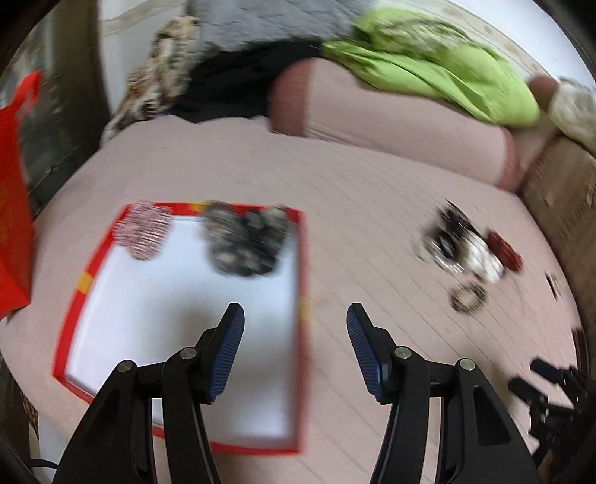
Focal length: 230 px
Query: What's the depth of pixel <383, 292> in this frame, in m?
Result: Roughly 0.249 metres from the viewpoint.
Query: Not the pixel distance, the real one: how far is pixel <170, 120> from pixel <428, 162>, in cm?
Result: The distance is about 74.8 centimetres.
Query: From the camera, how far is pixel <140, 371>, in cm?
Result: Somewhere near 6.3 centimetres.
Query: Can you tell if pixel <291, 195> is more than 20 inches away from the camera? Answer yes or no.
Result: no
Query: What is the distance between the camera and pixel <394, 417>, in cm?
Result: It's roughly 4.7 centimetres from the lens.
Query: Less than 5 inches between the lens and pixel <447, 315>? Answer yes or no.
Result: no
